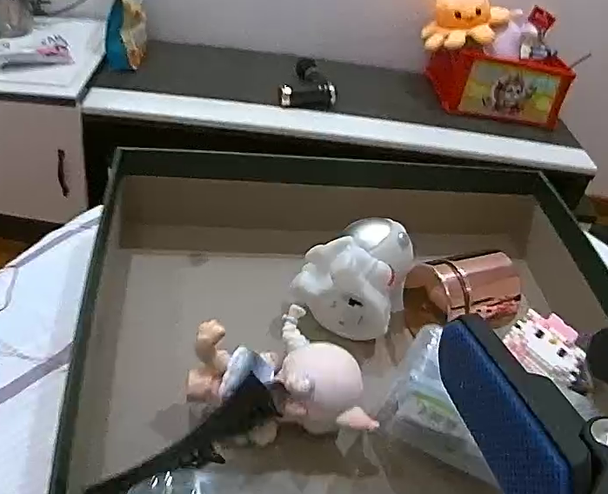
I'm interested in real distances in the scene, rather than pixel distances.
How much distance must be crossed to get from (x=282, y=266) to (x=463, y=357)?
214 mm

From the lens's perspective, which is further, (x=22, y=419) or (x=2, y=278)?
(x=2, y=278)

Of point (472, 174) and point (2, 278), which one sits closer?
point (2, 278)

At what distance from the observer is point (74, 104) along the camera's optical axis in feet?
3.118

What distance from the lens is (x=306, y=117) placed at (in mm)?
1066

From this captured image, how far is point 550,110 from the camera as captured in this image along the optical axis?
3.960 feet

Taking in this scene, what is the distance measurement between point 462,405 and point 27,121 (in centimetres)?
108.2

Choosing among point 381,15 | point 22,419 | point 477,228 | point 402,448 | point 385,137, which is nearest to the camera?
point 22,419

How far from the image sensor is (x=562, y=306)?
314 mm

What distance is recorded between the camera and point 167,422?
0.230m

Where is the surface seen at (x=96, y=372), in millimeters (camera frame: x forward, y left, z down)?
(222, 90, 58)

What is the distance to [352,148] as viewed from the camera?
41.61 inches

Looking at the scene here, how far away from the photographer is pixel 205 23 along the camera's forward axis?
4.033 ft

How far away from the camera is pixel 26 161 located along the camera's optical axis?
1037 mm

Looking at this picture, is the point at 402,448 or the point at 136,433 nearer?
the point at 136,433

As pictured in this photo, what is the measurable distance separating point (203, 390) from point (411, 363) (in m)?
0.086

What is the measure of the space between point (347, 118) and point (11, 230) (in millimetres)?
848

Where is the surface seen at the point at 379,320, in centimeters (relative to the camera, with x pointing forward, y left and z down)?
(26.8, -3.9, 3.7)

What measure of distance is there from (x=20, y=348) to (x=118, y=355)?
5.1cm

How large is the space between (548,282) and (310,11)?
1.086m

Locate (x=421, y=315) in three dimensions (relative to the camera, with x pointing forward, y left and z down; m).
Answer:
(0.301, -0.067, 0.040)

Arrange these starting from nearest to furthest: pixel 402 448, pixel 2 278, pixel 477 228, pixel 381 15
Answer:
pixel 402 448 < pixel 2 278 < pixel 477 228 < pixel 381 15

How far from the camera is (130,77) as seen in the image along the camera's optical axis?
42.53 inches
